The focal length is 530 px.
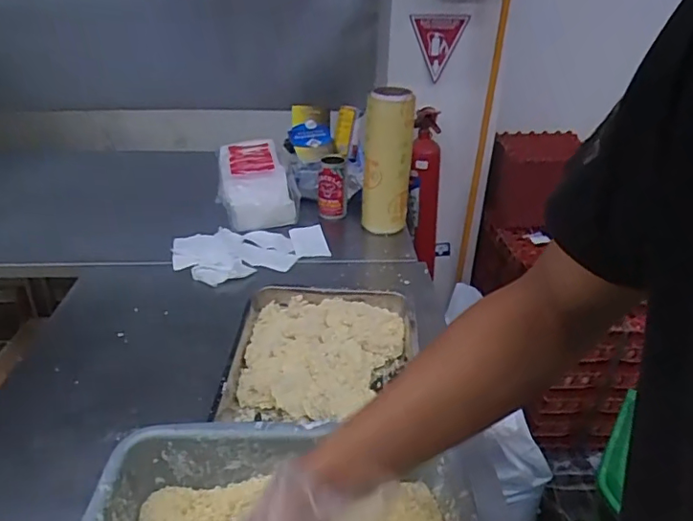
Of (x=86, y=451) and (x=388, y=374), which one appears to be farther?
(x=388, y=374)

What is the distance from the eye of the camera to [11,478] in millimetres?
653

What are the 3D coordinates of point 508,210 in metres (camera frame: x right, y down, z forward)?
(0.536, -0.166, 1.756)

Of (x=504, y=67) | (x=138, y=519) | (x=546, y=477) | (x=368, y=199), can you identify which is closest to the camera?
(x=138, y=519)

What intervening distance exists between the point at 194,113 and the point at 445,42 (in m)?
0.94

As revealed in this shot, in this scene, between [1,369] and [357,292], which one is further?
[1,369]

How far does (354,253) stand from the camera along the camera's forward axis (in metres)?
1.16

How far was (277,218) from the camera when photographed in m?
1.23

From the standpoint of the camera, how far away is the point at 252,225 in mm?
1208

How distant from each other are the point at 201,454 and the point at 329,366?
27.5cm

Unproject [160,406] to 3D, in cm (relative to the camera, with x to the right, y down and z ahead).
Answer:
(-26.8, 21.0, 76.6)

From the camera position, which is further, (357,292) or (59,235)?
(59,235)

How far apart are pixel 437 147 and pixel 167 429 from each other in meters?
1.33

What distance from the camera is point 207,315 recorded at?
95.8 centimetres

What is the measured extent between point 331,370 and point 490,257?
1327 mm

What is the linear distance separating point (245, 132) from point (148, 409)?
1538 millimetres

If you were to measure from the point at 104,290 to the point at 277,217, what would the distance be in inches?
15.57

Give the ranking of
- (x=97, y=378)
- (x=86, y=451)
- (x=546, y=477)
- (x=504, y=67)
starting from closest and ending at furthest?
(x=86, y=451)
(x=97, y=378)
(x=546, y=477)
(x=504, y=67)

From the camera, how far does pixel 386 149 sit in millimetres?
1144

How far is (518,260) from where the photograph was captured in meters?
1.64

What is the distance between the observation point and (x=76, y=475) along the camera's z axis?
661 mm

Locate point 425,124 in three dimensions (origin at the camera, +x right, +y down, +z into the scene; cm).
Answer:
(23.9, -41.3, 160.8)

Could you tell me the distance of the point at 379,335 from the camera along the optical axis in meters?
0.86
